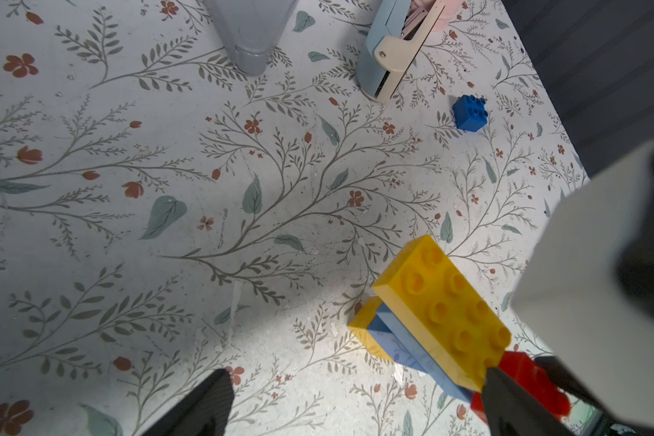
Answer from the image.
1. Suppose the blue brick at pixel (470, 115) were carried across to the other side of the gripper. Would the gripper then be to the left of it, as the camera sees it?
no
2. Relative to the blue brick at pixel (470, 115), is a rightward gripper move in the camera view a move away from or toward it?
toward
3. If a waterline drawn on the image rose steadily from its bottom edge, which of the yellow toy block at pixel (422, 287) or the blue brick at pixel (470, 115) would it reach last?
the blue brick
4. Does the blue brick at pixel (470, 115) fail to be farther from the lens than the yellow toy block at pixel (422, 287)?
no
